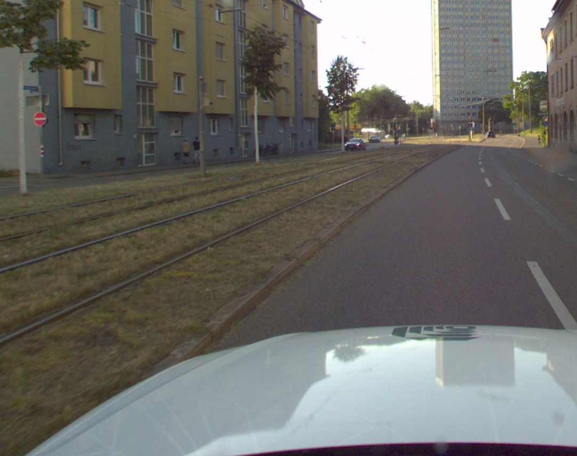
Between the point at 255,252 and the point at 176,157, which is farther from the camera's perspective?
the point at 176,157

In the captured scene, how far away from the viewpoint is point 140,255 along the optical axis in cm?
645

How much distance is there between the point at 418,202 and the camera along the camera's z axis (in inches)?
440

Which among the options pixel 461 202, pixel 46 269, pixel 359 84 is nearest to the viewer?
pixel 46 269

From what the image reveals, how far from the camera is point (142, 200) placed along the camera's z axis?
12490 mm

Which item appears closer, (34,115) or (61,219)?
(61,219)

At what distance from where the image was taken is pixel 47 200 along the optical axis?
13859 millimetres

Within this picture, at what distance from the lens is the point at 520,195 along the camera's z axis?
1184 cm

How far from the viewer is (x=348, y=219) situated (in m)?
9.03

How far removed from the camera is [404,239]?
736 cm

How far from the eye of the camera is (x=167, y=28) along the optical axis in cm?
3377

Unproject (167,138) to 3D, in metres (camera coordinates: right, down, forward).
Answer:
(-7.30, -5.79, 35.87)

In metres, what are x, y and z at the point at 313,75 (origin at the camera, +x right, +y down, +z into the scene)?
(2.92, -17.00, 58.56)

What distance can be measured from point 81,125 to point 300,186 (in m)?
19.7

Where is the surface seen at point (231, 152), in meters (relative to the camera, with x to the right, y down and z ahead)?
(-4.18, -6.04, 43.82)

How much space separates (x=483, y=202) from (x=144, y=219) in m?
6.61

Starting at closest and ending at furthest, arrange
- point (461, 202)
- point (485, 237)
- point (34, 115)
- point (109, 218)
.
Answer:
point (485, 237) < point (109, 218) < point (461, 202) < point (34, 115)

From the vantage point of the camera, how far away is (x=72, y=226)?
9037mm

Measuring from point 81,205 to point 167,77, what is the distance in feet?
80.0

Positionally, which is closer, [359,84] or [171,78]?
[171,78]

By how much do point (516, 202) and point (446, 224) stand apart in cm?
317

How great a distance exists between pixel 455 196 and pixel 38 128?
21.8 metres

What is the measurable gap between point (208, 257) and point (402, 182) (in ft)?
36.5
